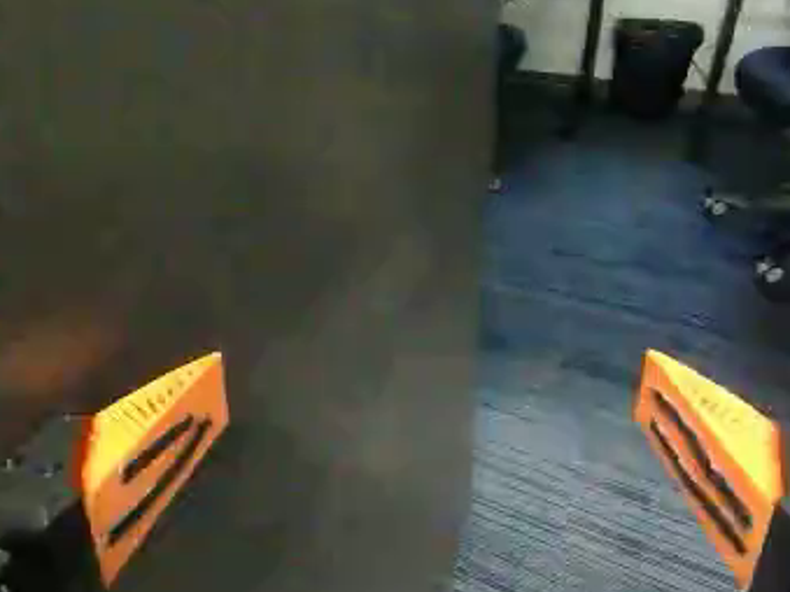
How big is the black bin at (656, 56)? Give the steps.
Real span: about 42.2 cm
Opposite edges: (652, 116), (660, 19)
Span in the image = sqrt((660 - 652)^2 + (116 - 19)^2) = 97 px
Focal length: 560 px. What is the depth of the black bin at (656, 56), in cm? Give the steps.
Distance = focal length * real span / span in the image = 560 * 42.2 / 97 = 243.6 cm
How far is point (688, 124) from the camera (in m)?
2.498
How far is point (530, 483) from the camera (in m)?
1.091
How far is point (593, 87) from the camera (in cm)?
280.9
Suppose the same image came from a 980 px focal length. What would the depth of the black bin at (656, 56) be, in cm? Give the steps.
Distance = focal length * real span / span in the image = 980 * 42.2 / 97 = 426.4 cm
